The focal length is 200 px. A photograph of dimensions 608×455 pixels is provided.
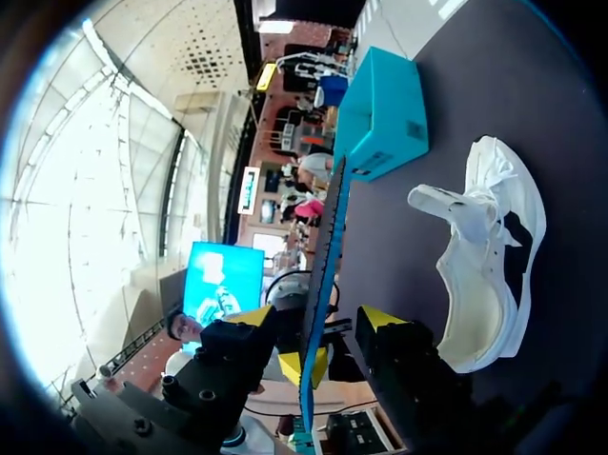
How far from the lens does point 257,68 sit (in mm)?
5025

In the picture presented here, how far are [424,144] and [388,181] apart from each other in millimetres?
207

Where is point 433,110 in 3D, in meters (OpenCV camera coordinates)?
(0.279, -0.263, 0.320)

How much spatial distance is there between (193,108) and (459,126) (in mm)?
6802

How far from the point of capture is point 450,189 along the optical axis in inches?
11.28

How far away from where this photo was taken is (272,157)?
6420 mm

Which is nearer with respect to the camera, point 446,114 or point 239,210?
point 446,114

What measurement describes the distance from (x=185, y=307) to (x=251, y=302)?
571mm

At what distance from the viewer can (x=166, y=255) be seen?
488.5cm

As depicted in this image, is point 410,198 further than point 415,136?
No

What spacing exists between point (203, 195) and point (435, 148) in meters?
6.221

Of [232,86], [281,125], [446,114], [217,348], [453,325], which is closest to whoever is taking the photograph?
[217,348]

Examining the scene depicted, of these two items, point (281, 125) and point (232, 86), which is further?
point (281, 125)

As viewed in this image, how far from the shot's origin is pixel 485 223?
0.120 metres

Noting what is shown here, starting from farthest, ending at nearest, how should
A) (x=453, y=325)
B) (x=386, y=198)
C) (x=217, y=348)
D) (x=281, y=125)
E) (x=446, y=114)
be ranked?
(x=281, y=125), (x=386, y=198), (x=446, y=114), (x=453, y=325), (x=217, y=348)

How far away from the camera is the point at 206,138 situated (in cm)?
522.3

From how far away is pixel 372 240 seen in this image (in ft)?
2.054

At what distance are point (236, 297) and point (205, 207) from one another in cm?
491.8

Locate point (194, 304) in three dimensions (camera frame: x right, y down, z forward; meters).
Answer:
(-0.879, 0.599, 1.347)

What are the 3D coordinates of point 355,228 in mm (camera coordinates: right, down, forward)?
(211, 5, 798)

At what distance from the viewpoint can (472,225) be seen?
109 mm

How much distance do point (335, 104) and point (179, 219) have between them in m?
5.238

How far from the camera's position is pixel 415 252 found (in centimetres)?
38.5
